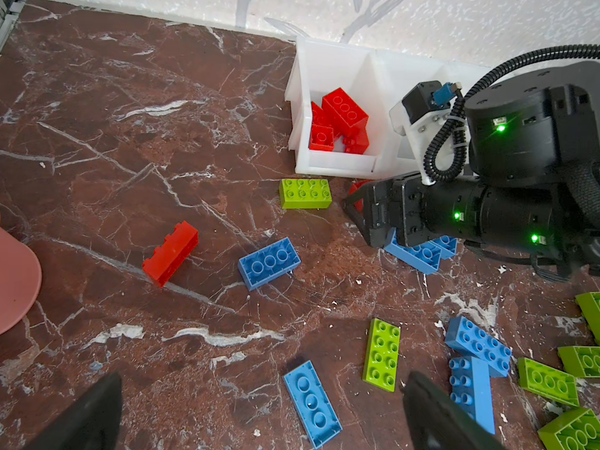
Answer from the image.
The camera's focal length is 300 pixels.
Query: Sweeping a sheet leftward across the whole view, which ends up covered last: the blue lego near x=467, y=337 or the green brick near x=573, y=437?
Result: The blue lego.
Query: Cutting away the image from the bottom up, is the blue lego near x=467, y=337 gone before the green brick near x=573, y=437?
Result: No.
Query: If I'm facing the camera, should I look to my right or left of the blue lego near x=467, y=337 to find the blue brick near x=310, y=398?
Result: Right.
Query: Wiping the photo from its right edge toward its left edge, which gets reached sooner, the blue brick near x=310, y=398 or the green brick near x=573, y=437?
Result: The green brick.
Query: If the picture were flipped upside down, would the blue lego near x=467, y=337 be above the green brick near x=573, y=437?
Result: No.
